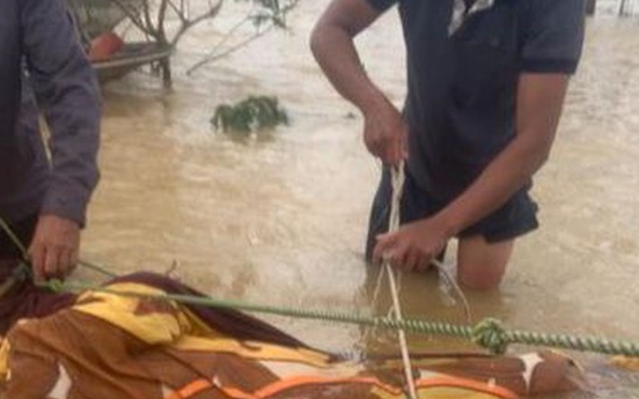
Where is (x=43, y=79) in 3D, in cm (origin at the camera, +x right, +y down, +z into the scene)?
(-87, -38, 338)

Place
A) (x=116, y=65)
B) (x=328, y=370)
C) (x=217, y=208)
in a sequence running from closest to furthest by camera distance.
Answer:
(x=328, y=370), (x=217, y=208), (x=116, y=65)

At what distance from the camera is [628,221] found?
17.7ft

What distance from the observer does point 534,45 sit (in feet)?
11.1

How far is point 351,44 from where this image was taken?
3.84m

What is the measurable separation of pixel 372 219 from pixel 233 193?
1.34 m

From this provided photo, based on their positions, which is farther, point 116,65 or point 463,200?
point 116,65

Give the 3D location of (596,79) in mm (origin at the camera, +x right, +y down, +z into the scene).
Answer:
(3011, -1308, 11723)

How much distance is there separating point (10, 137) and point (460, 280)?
5.89 feet

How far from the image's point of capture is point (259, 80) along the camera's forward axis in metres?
10.0

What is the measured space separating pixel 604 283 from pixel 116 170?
2.76 m

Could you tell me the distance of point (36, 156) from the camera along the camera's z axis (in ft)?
12.6

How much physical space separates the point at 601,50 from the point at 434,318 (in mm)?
12102

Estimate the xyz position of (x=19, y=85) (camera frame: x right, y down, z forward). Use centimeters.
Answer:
(-101, -38, 361)

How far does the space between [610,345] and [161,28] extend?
272 inches

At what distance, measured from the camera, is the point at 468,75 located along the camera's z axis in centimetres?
378

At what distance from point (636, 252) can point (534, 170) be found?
168 centimetres

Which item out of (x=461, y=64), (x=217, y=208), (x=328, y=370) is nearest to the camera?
(x=328, y=370)

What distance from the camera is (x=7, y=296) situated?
3280 millimetres

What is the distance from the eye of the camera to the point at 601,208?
5667 millimetres

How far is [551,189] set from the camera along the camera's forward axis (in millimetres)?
6057

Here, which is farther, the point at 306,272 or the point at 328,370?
the point at 306,272

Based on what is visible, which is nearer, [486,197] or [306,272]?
[486,197]
